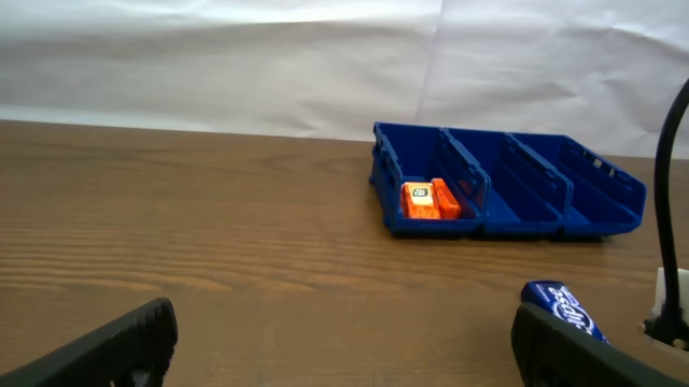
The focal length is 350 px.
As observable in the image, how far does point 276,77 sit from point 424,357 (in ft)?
1.46

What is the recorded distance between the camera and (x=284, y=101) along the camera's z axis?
56.8 centimetres

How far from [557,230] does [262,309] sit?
33.9 cm

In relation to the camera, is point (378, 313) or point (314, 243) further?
point (314, 243)

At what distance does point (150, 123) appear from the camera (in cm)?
56.9

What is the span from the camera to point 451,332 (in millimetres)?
297

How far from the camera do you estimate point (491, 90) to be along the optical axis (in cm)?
58.8

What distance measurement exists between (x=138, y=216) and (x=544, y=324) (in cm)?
40.4

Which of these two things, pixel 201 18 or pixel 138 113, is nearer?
pixel 201 18

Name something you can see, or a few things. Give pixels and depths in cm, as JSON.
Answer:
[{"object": "orange candies", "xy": [432, 201], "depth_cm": 41.2}, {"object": "tray", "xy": [506, 184], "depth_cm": 48.6}, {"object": "blue pack", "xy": [565, 310], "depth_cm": 29.7}]

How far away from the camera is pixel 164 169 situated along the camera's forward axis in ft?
1.55

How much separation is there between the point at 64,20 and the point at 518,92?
70.5cm

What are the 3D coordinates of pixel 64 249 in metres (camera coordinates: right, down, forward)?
(-0.260, 0.053, 0.330)

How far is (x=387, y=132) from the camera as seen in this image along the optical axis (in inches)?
19.22

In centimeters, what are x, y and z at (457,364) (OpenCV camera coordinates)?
(9.4, 13.4, 27.1)

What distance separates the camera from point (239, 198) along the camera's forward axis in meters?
0.43

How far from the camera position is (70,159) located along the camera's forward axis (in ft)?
1.53

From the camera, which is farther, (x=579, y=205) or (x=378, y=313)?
(x=579, y=205)
